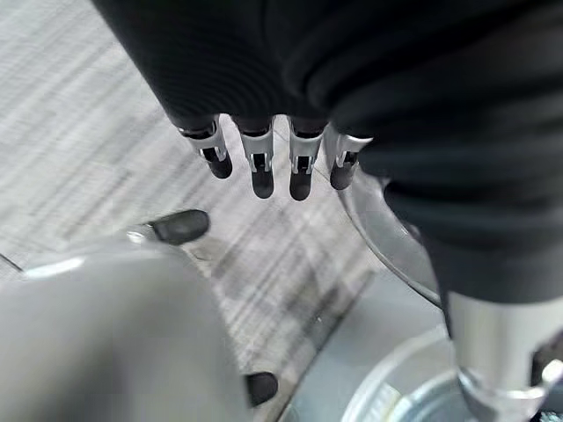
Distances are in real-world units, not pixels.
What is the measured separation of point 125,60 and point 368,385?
69.2 cm

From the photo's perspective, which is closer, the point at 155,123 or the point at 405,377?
the point at 405,377

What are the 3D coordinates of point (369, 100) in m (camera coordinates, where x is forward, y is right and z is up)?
(0.059, 0.017, 0.027)

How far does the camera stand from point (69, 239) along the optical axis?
0.47 m

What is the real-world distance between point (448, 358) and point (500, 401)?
255mm

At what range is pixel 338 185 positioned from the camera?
17.4 cm

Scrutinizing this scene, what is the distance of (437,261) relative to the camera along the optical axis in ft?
0.26

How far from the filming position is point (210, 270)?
529 mm

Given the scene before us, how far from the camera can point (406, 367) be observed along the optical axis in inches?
14.43

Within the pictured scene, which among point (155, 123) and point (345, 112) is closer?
point (345, 112)

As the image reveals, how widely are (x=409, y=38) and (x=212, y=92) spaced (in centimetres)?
5.5

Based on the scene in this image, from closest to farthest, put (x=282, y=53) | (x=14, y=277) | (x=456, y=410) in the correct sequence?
1. (x=282, y=53)
2. (x=456, y=410)
3. (x=14, y=277)

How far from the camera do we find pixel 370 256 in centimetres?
62.3

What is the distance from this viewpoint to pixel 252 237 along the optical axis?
554 millimetres

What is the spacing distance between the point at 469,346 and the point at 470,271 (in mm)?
55

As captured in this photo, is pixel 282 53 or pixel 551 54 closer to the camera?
pixel 551 54

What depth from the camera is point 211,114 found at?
0.319ft

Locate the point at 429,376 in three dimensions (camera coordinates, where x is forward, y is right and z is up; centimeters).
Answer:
(34.8, 18.0, -19.0)

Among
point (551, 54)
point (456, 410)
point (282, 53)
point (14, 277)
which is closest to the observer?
point (551, 54)

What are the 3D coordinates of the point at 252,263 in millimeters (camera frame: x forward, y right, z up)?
(551, -71, -73)

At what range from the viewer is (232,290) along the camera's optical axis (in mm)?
538

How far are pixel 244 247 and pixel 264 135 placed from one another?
419 millimetres

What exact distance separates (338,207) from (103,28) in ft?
1.87
